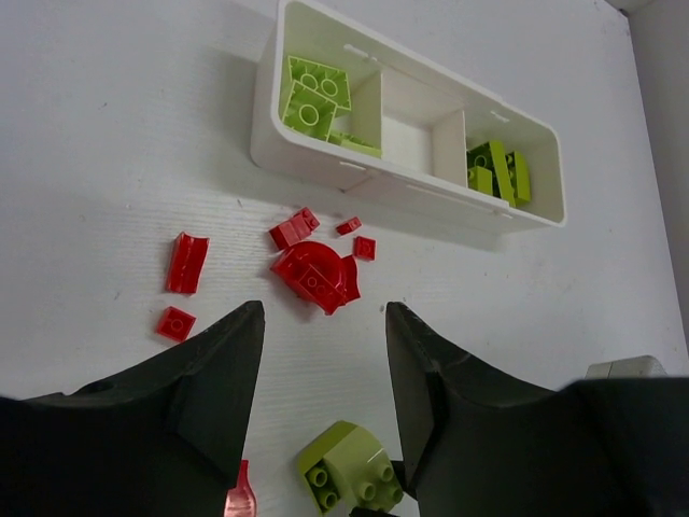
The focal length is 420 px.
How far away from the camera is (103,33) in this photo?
0.24 m

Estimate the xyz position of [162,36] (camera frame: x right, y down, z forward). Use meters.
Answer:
(-0.117, -0.144, 0.264)

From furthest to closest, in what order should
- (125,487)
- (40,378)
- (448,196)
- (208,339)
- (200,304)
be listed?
(448,196) → (200,304) → (40,378) → (208,339) → (125,487)

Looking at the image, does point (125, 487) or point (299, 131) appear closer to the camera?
point (125, 487)

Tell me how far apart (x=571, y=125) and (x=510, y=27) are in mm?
145

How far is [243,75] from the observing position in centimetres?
29.1

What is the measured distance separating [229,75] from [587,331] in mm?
452

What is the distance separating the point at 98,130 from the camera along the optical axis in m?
0.23

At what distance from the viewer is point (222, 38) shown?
287 mm

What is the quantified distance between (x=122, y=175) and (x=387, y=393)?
0.748 ft

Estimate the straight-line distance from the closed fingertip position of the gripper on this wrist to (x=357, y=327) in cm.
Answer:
16.1

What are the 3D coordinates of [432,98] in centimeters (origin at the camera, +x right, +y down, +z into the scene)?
(6.9, -13.4, 33.9)

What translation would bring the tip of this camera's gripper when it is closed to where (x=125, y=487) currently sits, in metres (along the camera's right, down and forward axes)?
(-0.026, 0.016, -0.089)

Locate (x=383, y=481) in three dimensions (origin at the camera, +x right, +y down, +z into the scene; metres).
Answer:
(0.022, 0.130, 0.250)

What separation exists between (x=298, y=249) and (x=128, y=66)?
0.15m

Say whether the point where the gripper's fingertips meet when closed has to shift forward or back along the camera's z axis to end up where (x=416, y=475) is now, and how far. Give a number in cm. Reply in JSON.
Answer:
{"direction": "back", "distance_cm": 5.1}

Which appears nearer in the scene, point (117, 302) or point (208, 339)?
point (208, 339)

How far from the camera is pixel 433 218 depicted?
36.9 cm

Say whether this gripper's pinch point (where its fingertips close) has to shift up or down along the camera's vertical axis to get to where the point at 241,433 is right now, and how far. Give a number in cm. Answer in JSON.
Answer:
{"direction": "down", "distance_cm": 3.1}

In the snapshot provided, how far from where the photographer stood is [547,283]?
44.8 cm

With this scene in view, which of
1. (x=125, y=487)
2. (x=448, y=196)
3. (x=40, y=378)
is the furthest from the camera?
(x=448, y=196)

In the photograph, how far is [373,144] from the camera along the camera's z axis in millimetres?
300

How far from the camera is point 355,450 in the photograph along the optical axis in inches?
10.13

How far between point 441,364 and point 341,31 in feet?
0.83

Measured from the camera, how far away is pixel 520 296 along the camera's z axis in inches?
16.52

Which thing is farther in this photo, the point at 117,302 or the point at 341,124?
the point at 341,124

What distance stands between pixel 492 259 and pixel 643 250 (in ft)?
1.11
